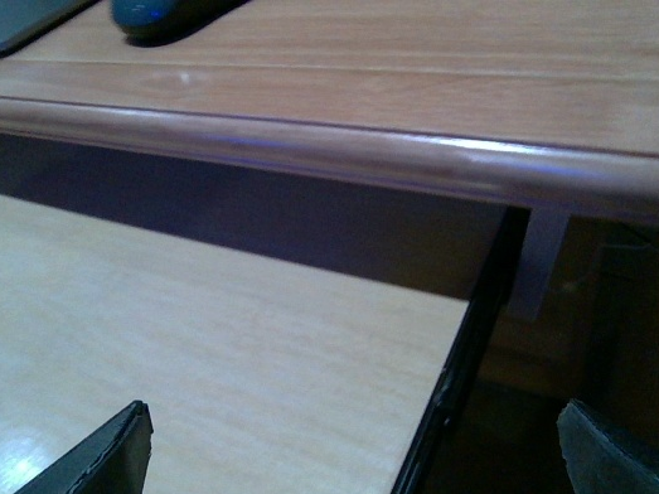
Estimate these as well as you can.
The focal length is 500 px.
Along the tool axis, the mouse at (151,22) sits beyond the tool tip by 262 millimeters.
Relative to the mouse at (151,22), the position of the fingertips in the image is lower.
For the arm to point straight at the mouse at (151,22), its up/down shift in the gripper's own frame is 69 millimeters up.
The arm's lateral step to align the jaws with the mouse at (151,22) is 102 millimeters left.
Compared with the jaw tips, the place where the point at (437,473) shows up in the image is lower.
